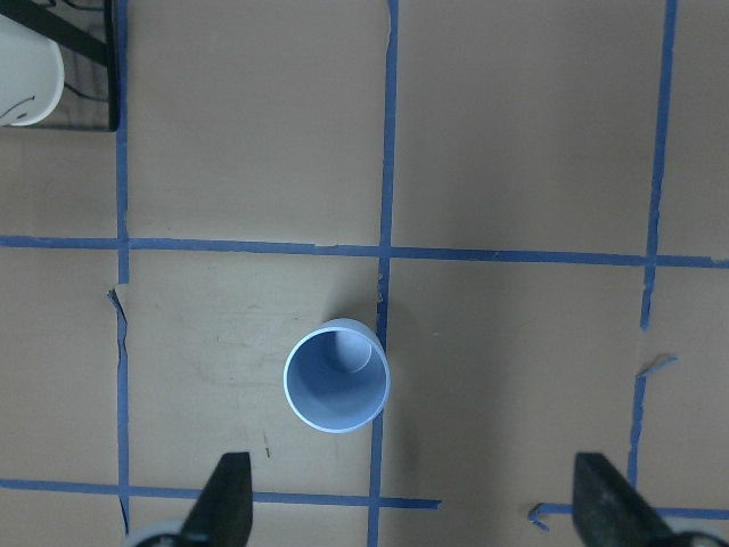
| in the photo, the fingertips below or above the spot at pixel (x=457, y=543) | Above |
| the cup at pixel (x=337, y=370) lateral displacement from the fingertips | Left 43 millimetres |
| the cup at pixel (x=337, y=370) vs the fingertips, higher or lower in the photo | Higher |
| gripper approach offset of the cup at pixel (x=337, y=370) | 323 millimetres |
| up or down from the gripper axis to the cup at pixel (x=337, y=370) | Down |
